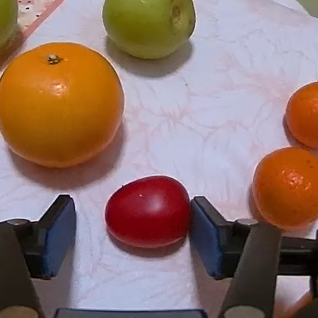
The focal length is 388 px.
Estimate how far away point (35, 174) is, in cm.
17.7
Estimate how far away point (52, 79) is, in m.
0.154
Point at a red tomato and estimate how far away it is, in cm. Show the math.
Pixel: (147, 210)
Endpoints: (147, 176), (147, 249)
Size in the image = 249 - 176 = 73 px
True size ≈ 3.0 cm
Depth = focal length * true size / size in the image = 388 * 3.0 / 73 = 15.9 cm
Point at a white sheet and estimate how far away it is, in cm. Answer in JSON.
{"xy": [228, 106], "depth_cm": 21.1}
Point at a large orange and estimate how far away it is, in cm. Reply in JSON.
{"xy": [58, 104], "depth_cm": 15.2}
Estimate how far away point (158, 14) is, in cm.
19.9
